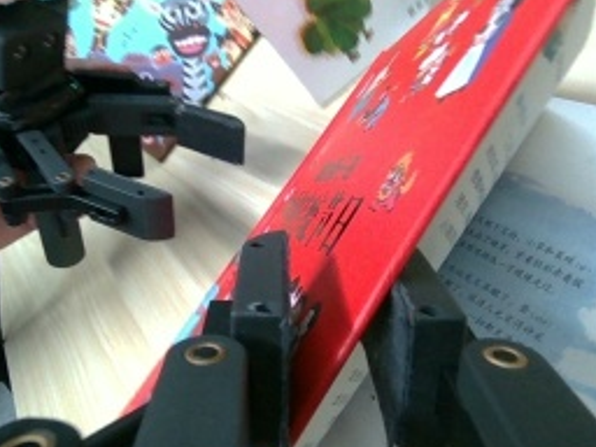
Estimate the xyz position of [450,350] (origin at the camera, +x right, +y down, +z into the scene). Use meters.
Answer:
(0.022, 0.018, 0.073)

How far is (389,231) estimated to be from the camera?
92mm

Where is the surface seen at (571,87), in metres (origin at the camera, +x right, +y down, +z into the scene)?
(0.112, -0.056, 0.212)

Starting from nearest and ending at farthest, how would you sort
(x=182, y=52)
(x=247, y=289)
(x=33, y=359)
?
(x=247, y=289) → (x=33, y=359) → (x=182, y=52)

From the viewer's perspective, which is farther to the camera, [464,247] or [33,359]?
[33,359]

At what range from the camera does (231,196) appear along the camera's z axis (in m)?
0.31

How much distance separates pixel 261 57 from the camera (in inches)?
15.19

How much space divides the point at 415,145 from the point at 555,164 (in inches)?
4.36

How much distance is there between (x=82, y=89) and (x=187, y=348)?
0.24 meters

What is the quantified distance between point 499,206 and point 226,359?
16.3cm

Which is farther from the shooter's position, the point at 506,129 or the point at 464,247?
the point at 464,247

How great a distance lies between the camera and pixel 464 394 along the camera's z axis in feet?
0.21

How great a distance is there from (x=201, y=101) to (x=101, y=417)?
239 millimetres

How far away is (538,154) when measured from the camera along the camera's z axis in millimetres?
204

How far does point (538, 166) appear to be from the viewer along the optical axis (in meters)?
0.20

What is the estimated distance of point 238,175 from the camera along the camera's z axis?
318mm

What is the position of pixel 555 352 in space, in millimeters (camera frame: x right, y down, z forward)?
(81, 41, 161)

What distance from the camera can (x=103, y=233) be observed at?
15.05 inches

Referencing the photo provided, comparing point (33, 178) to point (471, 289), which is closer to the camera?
point (471, 289)

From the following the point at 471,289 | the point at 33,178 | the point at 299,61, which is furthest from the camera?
the point at 299,61

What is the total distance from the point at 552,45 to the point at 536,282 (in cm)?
10.1

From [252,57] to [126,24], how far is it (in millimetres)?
97

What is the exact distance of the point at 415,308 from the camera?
0.242 ft
